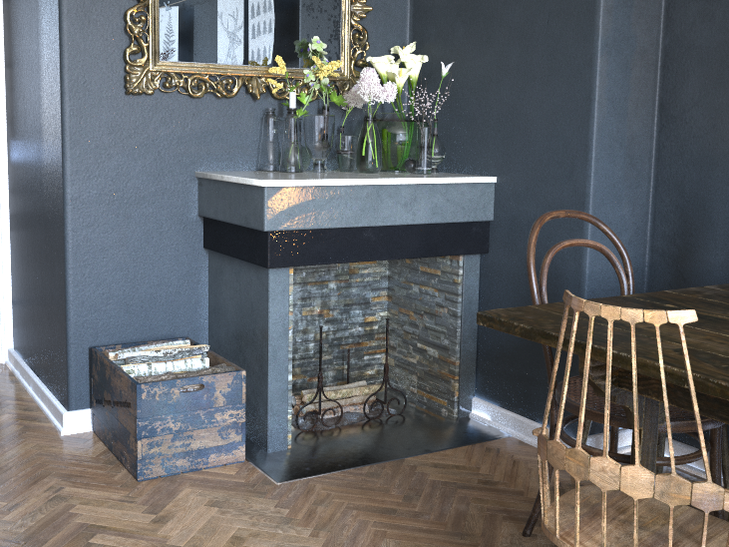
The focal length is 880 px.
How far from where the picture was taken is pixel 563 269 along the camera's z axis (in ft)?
10.4

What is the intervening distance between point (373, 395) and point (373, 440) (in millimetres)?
365

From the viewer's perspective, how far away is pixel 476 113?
3502mm

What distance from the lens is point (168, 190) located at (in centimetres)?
337

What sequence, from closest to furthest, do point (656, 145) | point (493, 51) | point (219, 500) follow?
1. point (219, 500)
2. point (656, 145)
3. point (493, 51)

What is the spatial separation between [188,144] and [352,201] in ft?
2.41

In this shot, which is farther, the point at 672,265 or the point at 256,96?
the point at 256,96

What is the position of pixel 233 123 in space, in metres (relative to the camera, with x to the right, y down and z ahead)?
(-0.52, -0.59, 3.47)

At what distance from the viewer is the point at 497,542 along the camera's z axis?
252 centimetres

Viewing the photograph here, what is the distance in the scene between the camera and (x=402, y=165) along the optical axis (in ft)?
11.8

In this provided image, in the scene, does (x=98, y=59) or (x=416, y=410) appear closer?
(x=98, y=59)

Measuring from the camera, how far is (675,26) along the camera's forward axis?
304cm

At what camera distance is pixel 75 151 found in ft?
10.4

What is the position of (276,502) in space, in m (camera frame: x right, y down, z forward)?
(-0.27, 0.70, 2.73)

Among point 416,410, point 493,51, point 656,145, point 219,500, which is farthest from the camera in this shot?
point 416,410

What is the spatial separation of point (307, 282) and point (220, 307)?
439 mm

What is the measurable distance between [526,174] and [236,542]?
1678 mm

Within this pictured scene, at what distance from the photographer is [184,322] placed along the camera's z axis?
3485mm

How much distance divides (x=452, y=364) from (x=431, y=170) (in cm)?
78

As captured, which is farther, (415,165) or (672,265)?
(415,165)

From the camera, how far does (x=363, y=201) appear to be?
3132mm

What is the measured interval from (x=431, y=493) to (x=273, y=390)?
66 centimetres

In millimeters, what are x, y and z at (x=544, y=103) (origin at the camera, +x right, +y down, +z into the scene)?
(643, -610, 3182)
